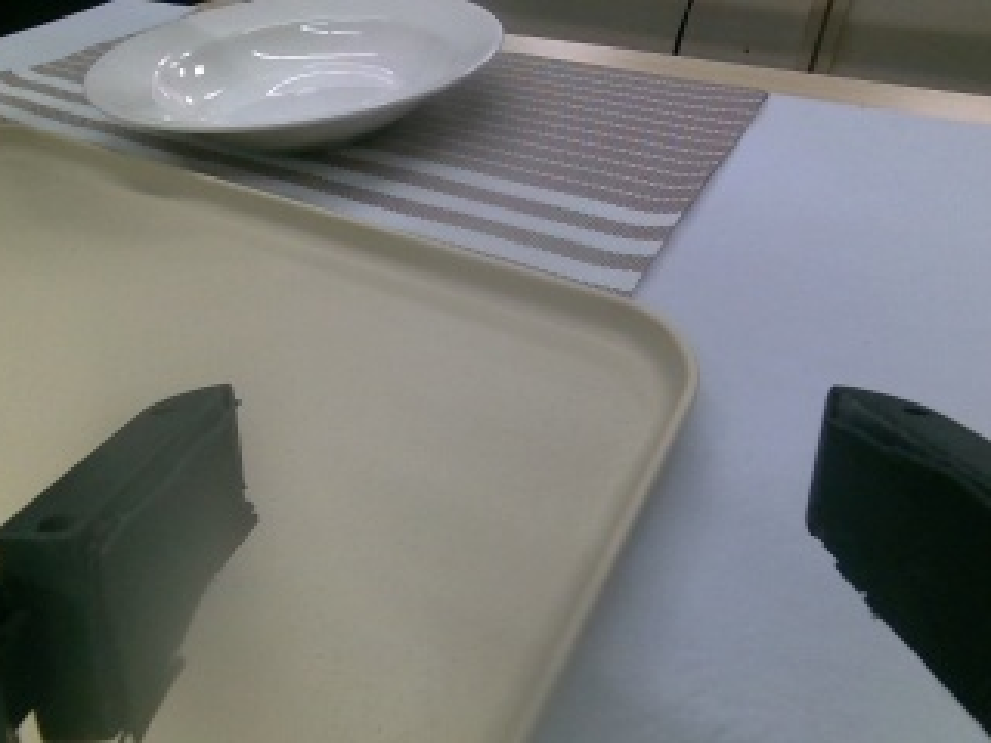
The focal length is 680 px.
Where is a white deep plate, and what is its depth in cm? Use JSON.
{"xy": [274, 72], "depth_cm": 39.5}
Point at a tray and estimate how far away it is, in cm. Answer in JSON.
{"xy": [51, 280], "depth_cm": 25.0}
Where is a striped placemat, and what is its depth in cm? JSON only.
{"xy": [543, 168], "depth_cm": 29.7}
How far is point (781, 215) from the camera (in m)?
0.26
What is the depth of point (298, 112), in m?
0.35
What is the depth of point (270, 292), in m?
0.24
